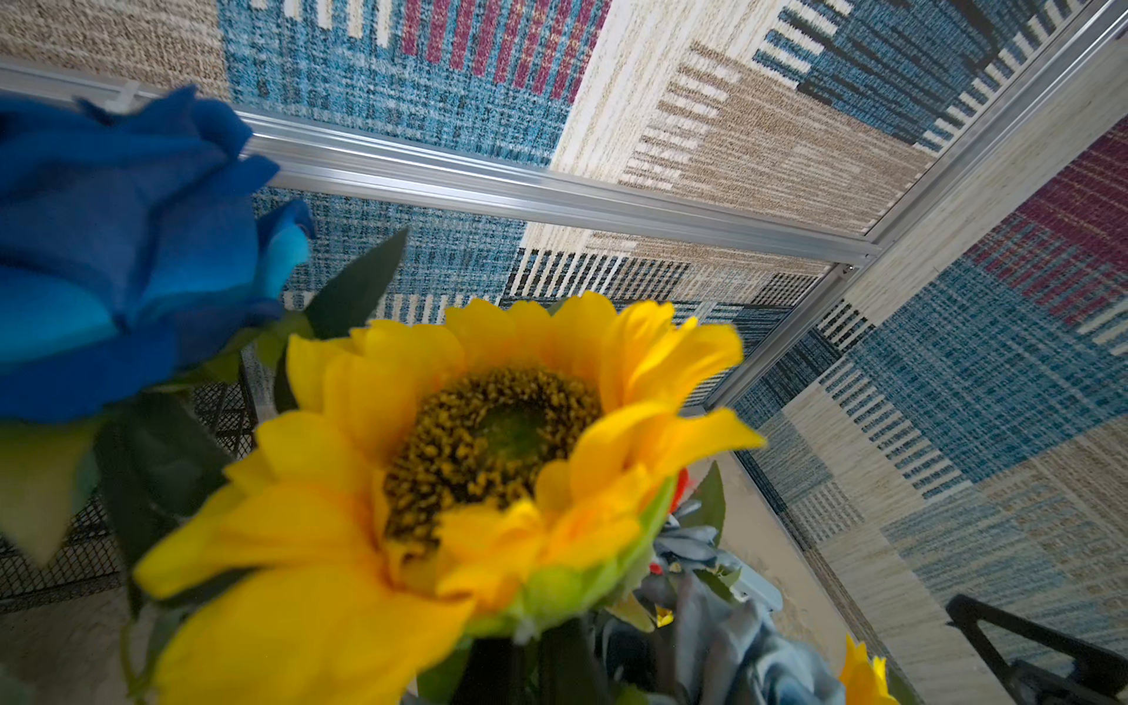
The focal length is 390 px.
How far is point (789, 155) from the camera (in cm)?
41.9
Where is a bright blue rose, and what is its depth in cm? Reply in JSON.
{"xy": [143, 265], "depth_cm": 6.6}
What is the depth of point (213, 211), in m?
0.07
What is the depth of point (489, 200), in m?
0.29
